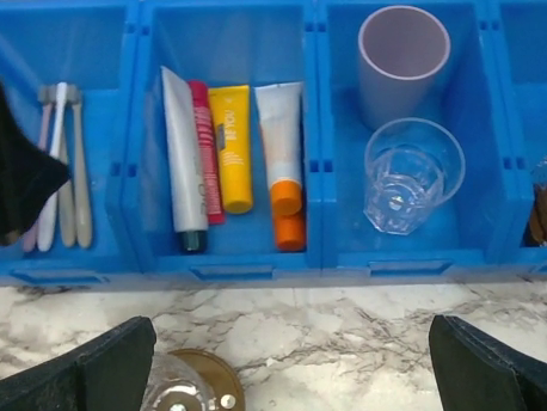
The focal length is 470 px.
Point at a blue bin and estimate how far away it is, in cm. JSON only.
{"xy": [219, 41], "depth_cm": 44.5}
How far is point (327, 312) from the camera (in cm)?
44.5
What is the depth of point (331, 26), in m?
0.426
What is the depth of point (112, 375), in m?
0.117
